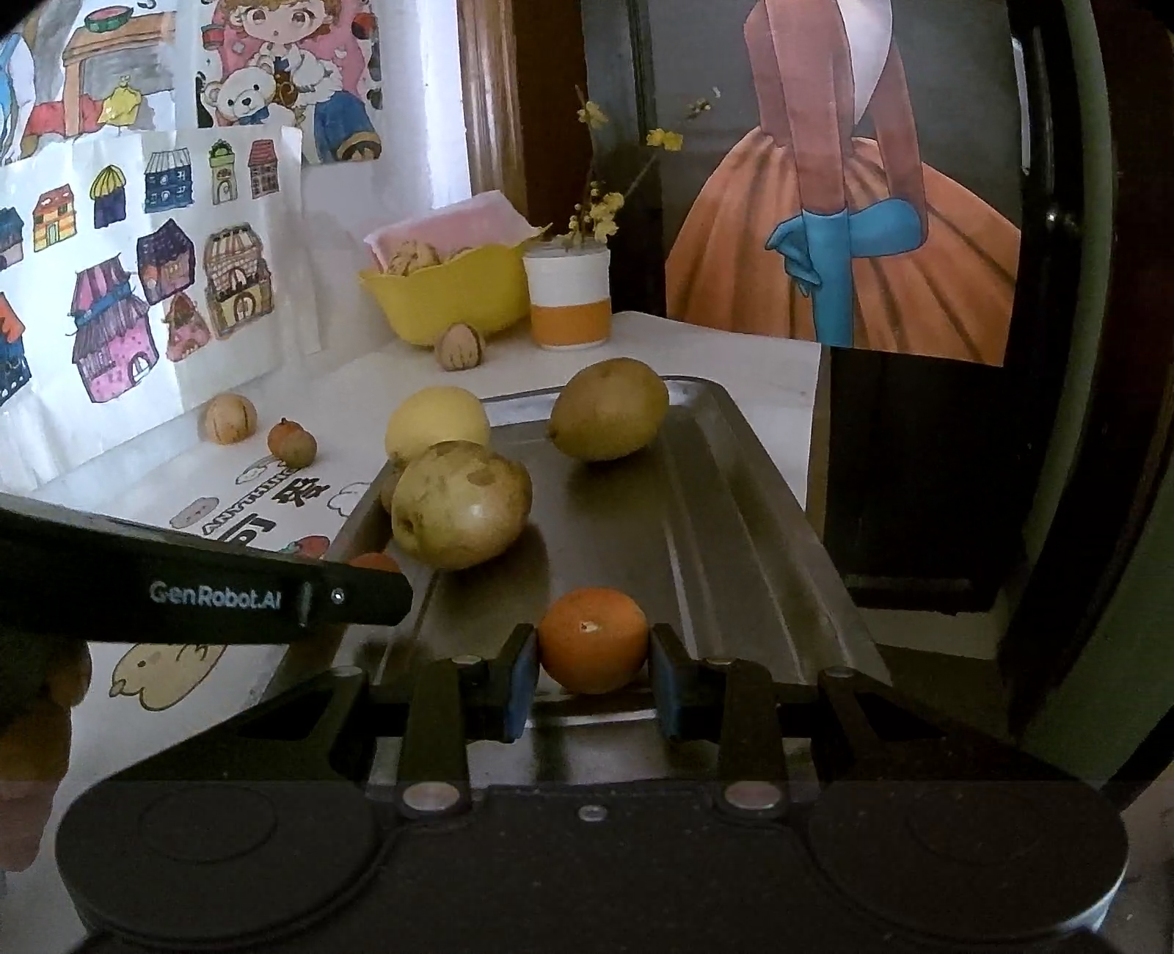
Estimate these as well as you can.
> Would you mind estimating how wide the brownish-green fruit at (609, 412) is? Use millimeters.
54 millimetres
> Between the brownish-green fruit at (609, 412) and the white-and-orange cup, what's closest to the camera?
the brownish-green fruit
